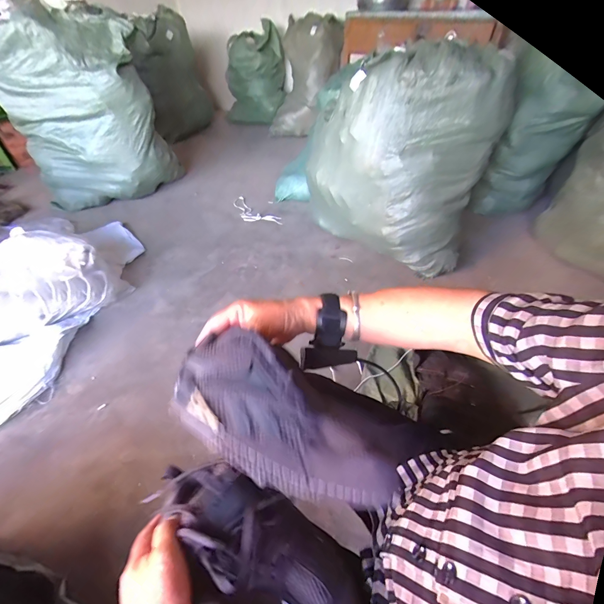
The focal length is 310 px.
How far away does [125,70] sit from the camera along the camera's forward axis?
5.025 ft

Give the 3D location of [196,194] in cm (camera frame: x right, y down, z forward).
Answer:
(-73.8, -75.3, 213.9)

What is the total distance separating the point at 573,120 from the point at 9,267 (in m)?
2.837

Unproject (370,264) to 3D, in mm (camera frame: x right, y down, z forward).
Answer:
(337, -184, 1502)

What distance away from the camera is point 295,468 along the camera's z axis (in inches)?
9.02

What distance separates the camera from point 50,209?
189.6 centimetres

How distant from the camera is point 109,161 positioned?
5.654 feet

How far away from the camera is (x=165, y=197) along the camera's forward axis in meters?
2.094

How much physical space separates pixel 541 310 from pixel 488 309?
0.169ft

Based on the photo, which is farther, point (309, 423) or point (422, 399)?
point (422, 399)

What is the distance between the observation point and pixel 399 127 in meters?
1.143

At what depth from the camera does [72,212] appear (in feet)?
6.146

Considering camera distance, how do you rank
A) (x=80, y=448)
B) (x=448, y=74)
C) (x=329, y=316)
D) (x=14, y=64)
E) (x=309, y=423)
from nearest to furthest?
(x=309, y=423)
(x=329, y=316)
(x=80, y=448)
(x=448, y=74)
(x=14, y=64)

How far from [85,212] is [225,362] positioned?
7.059ft

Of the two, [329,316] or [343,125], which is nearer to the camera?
[329,316]

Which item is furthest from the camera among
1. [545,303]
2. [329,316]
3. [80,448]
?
[80,448]

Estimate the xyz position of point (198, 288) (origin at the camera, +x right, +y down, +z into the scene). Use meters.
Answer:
(-0.452, -0.059, 1.342)

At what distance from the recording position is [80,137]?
1.638m

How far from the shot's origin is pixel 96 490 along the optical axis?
741 mm

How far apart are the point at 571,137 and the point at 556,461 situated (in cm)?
232.1

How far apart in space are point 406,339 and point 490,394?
0.486 metres

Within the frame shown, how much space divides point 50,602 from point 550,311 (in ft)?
3.059

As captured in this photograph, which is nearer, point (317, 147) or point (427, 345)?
point (427, 345)
